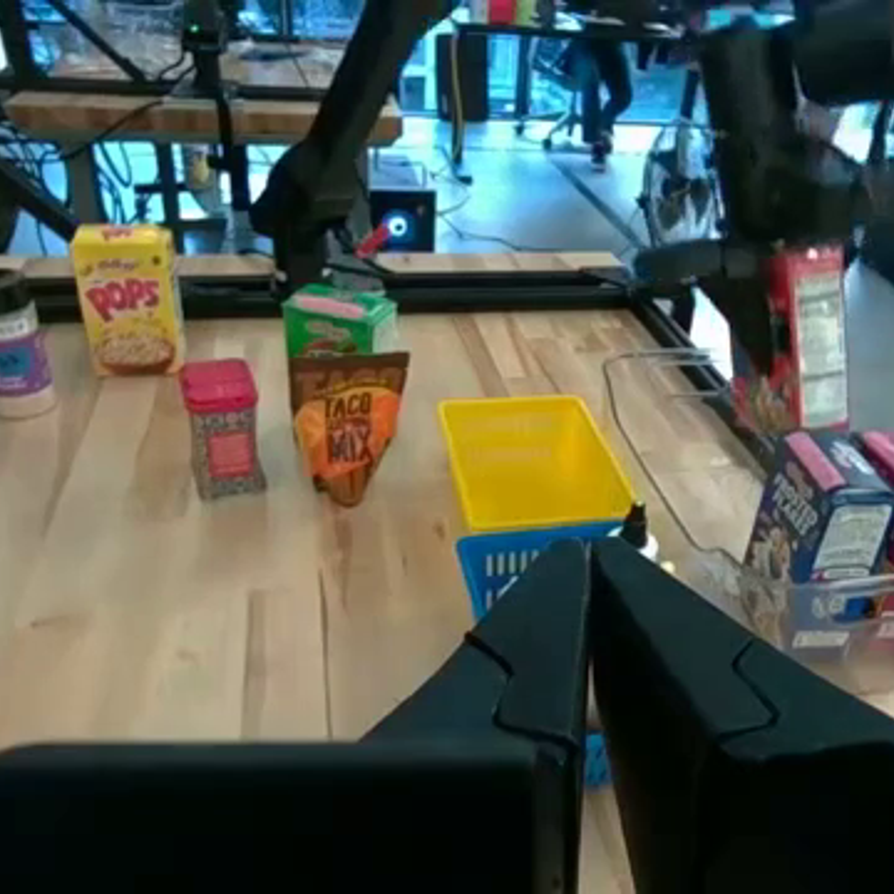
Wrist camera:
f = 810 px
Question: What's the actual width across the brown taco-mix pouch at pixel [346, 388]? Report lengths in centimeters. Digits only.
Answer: 6.8

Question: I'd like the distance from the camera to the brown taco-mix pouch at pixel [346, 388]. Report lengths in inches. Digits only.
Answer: 21.4

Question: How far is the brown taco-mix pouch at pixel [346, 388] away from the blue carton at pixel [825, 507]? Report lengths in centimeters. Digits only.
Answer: 31.1

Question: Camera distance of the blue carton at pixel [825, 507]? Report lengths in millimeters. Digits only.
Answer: 422

